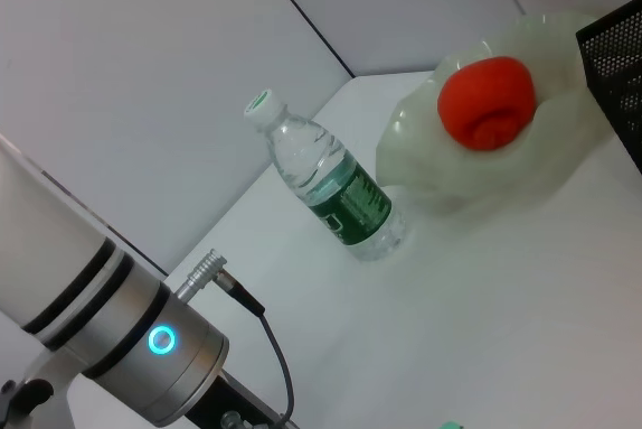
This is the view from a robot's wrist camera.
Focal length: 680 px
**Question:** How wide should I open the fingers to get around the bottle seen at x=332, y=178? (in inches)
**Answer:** 2.4 inches.

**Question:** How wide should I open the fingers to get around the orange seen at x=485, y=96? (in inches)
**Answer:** 3.3 inches.

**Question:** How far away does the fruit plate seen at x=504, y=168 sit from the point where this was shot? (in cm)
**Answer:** 53.8 centimetres.

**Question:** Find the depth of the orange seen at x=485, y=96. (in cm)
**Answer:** 59.1 centimetres.

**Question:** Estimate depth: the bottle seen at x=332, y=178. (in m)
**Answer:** 0.576 metres.

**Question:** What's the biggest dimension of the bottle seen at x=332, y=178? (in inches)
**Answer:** 7.2 inches.

